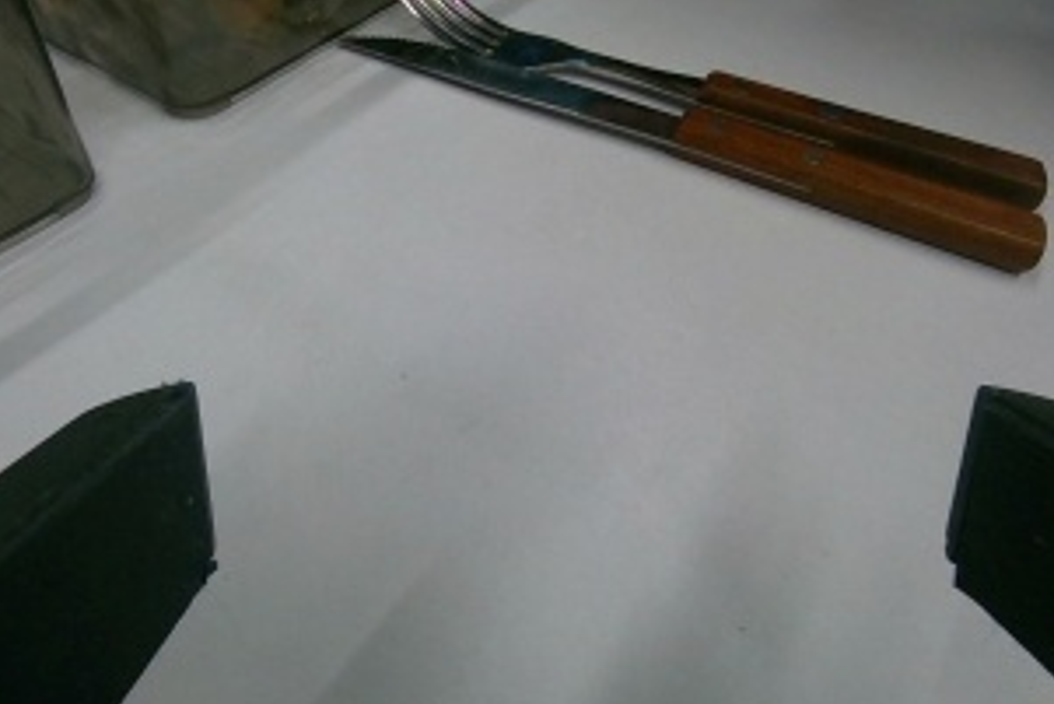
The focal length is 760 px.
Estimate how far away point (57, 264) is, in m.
0.174
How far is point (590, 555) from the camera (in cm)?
14.2
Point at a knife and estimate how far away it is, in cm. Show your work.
Position in the image: (950, 218)
Opposite edges: (421, 42), (1042, 249)
Span in pixels = sqrt((1042 - 421)^2 + (249 - 42)^2) = 655 px
Actual span: about 18.5 cm
Depth = focal length * actual span / span in pixels = 760 * 18.5 / 655 = 21.5 cm
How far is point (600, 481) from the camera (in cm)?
15.2
